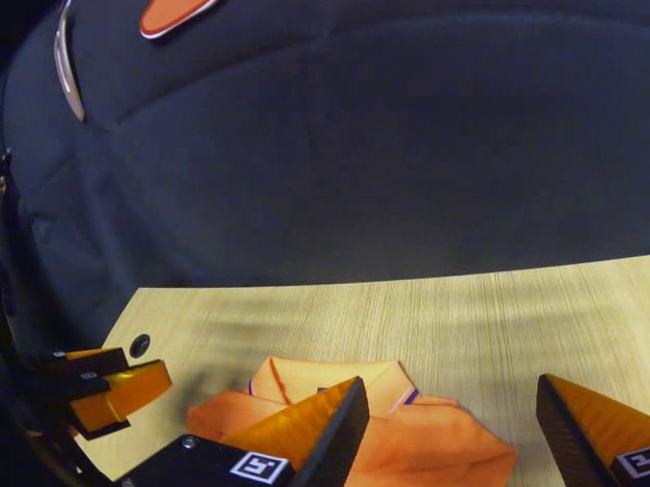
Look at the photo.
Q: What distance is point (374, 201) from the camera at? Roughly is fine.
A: The camera is 30 cm from point (374, 201).
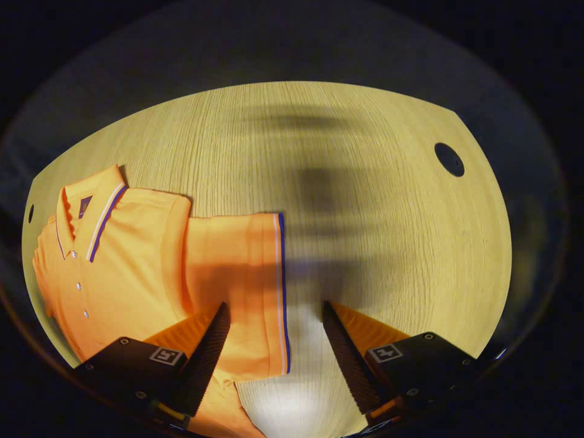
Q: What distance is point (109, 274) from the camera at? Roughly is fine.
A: The camera is 12 cm from point (109, 274).
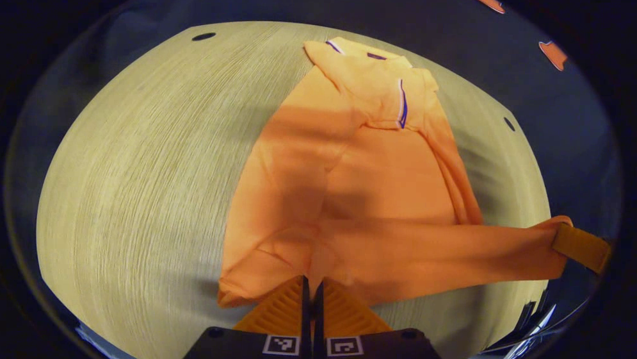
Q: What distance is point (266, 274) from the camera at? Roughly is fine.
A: The camera is 13 cm from point (266, 274).
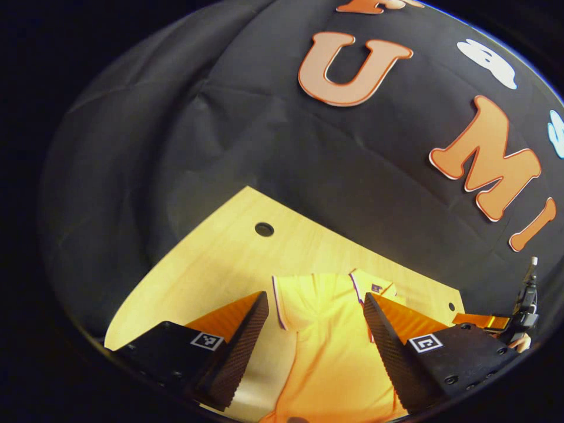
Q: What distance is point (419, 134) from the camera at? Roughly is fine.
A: The camera is 34 cm from point (419, 134).
